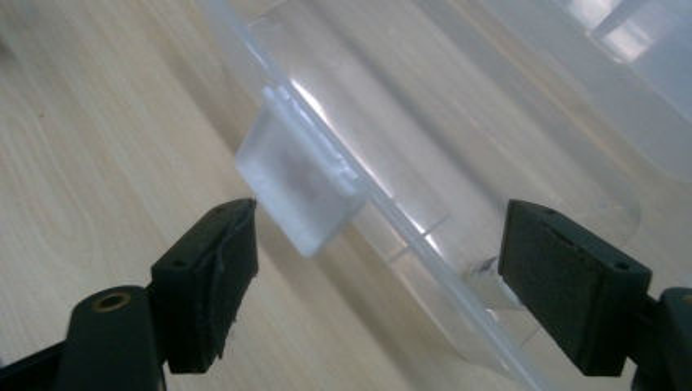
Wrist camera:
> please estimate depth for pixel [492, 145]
Pixel [492, 145] sits about 10.2 inches away.
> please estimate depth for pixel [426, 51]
Pixel [426, 51] sits about 11.1 inches away.
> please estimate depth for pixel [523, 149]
Pixel [523, 149] sits about 10.3 inches away.
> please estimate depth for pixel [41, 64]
Pixel [41, 64] sits about 10.4 inches away.
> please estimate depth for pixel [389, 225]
Pixel [389, 225] sits about 9.4 inches away.
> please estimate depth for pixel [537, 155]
Pixel [537, 155] sits about 10.2 inches away.
